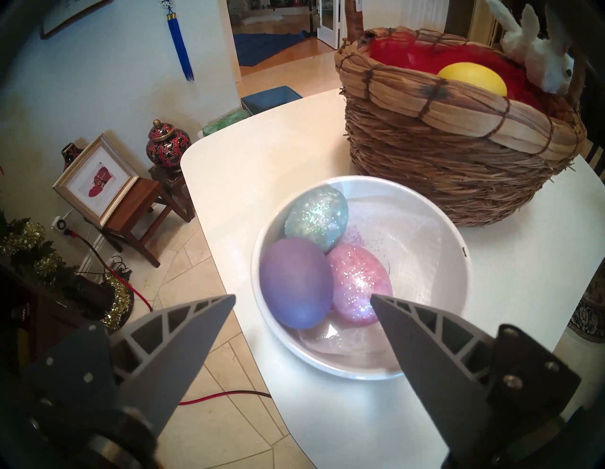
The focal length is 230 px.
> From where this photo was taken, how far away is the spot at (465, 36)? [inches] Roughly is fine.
Approximately 120 inches
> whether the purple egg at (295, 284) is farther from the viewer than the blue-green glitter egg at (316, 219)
No
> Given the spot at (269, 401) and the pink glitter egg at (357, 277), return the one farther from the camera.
The spot at (269, 401)
